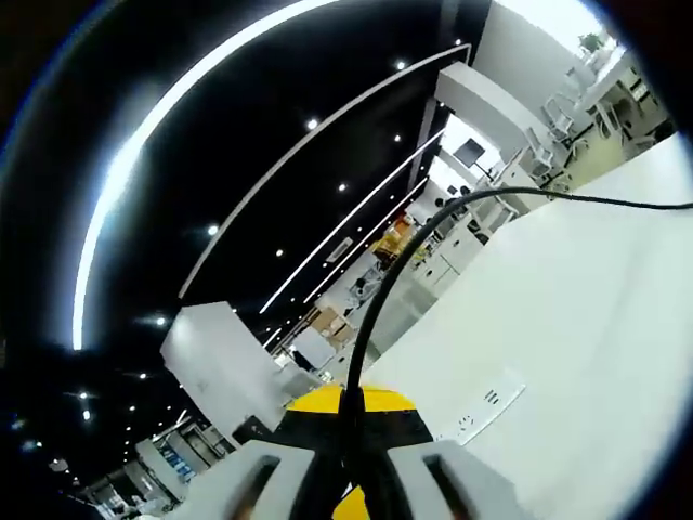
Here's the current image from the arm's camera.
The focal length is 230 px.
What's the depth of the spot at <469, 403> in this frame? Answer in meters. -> Around 0.238m.
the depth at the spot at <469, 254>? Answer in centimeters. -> I'd estimate 198.4cm.
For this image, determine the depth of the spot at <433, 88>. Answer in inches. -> It's roughly 125.6in from the lens.
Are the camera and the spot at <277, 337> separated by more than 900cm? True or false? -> false
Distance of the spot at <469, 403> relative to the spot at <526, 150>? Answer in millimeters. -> The distance is about 3275mm.
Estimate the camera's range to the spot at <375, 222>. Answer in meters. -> About 4.829m from the camera.
